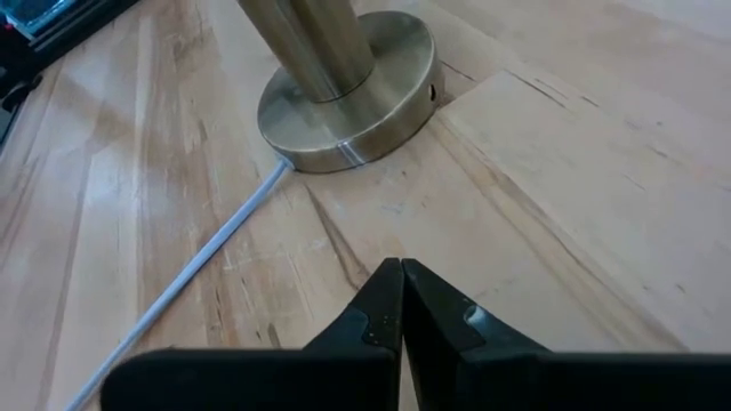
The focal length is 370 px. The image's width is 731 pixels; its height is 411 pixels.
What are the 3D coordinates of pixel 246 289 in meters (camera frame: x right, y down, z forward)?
(-0.050, 0.035, 0.154)

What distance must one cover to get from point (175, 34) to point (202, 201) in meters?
0.26

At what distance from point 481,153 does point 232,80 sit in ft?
0.64

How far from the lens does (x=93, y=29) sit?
0.51 m

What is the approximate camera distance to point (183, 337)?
0.506ft

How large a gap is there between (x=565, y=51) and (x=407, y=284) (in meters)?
0.13

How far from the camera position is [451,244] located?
12.8 cm

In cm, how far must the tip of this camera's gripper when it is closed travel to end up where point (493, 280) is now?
3.0

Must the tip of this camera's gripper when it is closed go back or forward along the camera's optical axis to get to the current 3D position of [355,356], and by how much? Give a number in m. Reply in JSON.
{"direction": "back", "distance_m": 0.075}

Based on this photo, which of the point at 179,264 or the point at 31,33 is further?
the point at 31,33

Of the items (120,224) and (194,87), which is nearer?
(120,224)

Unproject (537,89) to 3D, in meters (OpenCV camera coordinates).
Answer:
(0.069, -0.047, 0.149)

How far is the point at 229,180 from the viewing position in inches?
7.87

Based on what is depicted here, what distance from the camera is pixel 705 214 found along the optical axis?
102 millimetres

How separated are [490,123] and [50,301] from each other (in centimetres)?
25.1

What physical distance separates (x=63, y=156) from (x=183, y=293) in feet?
0.81

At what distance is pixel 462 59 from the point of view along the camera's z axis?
6.94 inches

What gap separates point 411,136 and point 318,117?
44 millimetres

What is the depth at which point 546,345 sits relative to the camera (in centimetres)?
10.1

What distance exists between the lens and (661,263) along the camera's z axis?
100 mm

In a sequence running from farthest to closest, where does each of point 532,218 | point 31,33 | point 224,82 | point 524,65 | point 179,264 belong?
point 31,33 > point 224,82 > point 179,264 > point 524,65 > point 532,218

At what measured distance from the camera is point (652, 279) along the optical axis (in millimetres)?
99

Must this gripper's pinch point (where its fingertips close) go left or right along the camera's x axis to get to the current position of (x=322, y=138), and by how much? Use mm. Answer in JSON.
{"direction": "left", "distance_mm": 29}

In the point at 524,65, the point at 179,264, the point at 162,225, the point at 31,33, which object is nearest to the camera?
the point at 524,65

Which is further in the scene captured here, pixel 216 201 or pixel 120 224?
pixel 120 224

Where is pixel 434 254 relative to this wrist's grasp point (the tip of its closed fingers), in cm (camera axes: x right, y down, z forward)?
(1.3, -0.2, 2.0)

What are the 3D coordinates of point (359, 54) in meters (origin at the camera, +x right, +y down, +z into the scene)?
(-0.003, -0.067, 0.162)
